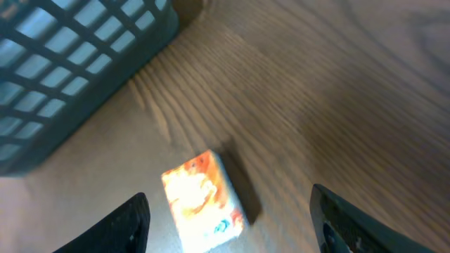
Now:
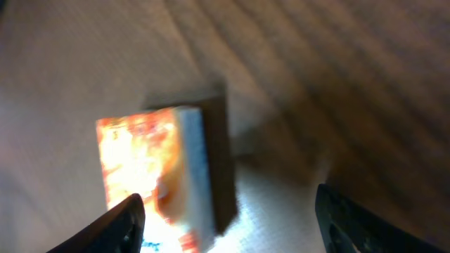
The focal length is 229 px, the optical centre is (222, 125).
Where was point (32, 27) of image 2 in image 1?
[98, 147]
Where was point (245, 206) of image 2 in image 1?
out of view
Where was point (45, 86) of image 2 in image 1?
[98, 189]
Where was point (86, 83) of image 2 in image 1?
[133, 192]
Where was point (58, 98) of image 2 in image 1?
[107, 199]
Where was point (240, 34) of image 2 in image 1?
[239, 179]
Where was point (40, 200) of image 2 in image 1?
out of view
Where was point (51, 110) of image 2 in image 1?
[99, 207]
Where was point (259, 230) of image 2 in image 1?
out of view
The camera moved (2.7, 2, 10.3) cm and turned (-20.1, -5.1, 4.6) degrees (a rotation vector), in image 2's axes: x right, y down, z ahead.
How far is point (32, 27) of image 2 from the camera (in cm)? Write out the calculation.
Same point in image 1: (98, 147)
Lens distortion: small
Without the rotation = (98, 147) rotated by (20.1, 5.1, -4.6) degrees = (120, 75)
Disparity in x = 120 − 32 = 88 px
Pixels from centre = 120 − 222 = -102 px
Depth = (focal length × move right − pixels from centre × move ahead) / disparity = (229 × 2.7 − (-102) × 10.3) / 88 = (618.3 − (-1050.6)) / 88 = 1668.9 / 88 = 19.0 cm
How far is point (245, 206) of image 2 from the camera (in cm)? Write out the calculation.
Same point in image 1: out of view, so can't triangulate
Depth by eye ≈ 12.1 cm
